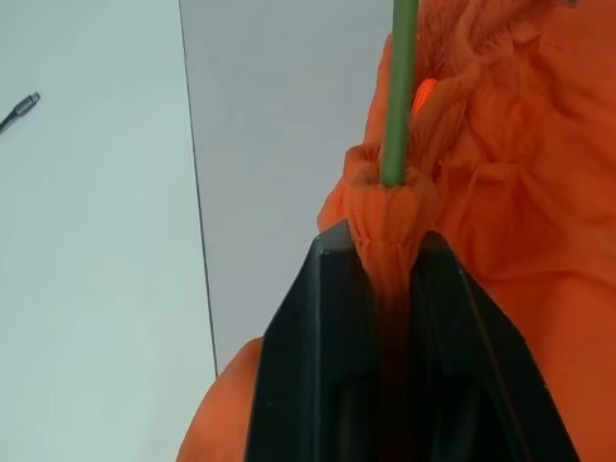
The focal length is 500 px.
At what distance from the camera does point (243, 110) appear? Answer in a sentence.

The camera is separated from point (243, 110) by 32.5 centimetres.

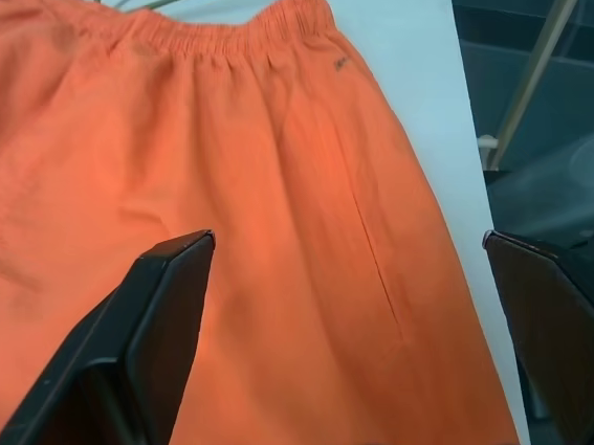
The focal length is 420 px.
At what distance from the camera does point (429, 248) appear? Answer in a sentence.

The camera is separated from point (429, 248) by 16.8 centimetres.

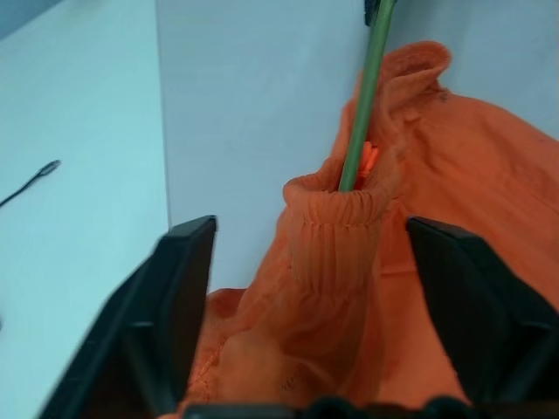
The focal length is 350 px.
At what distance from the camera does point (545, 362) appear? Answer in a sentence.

The camera is separated from point (545, 362) by 6.2 centimetres.

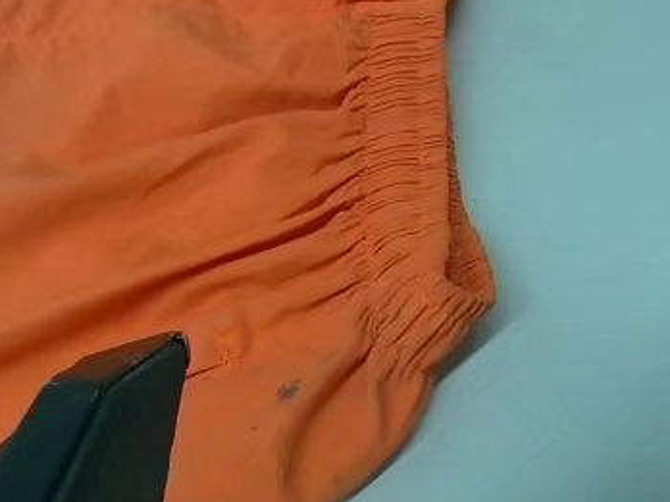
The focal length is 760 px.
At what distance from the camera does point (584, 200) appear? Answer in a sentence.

The camera is separated from point (584, 200) by 22.4 centimetres.

